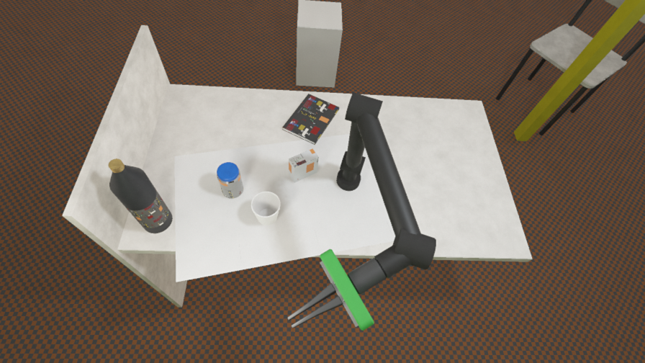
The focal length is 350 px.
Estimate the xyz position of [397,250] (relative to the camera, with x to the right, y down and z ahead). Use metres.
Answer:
(0.135, 0.124, 0.641)

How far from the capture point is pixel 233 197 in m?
1.140

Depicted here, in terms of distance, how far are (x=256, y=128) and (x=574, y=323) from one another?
179.8 cm

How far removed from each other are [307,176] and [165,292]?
0.779 m

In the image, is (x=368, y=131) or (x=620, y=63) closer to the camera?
(x=368, y=131)

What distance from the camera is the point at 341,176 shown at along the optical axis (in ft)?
3.884

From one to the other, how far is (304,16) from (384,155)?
1705mm

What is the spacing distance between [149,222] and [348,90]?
5.844ft

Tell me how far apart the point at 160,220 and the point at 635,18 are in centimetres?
212.5

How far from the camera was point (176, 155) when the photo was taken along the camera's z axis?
121.8 centimetres

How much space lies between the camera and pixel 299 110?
1350mm

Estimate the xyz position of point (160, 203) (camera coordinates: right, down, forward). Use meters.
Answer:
(-0.455, 0.062, 0.993)

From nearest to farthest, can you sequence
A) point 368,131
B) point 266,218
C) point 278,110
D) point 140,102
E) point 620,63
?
1. point 368,131
2. point 266,218
3. point 140,102
4. point 278,110
5. point 620,63

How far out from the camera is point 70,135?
82.74 inches

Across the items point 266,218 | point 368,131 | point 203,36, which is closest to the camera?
point 368,131

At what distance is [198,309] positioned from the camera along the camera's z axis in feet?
5.433

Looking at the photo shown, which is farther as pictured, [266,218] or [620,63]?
[620,63]

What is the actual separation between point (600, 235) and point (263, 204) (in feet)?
6.596

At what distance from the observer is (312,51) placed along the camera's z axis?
87.08 inches

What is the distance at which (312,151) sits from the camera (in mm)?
1155

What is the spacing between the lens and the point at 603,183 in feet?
7.295

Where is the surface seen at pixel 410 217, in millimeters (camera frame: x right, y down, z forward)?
(166, 67, 665)

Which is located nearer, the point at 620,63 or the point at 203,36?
the point at 620,63
